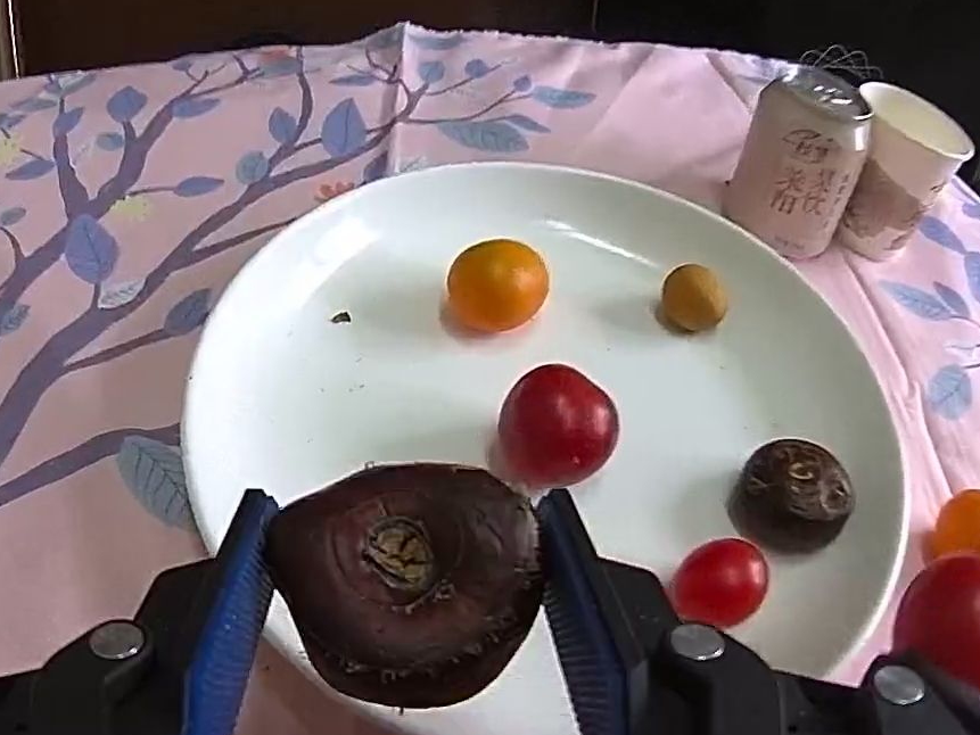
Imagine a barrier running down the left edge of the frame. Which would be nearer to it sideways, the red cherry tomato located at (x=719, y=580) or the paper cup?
The red cherry tomato.
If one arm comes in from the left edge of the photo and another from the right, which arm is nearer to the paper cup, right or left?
Right.
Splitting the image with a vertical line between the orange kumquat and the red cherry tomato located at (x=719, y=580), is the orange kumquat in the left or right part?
Left.
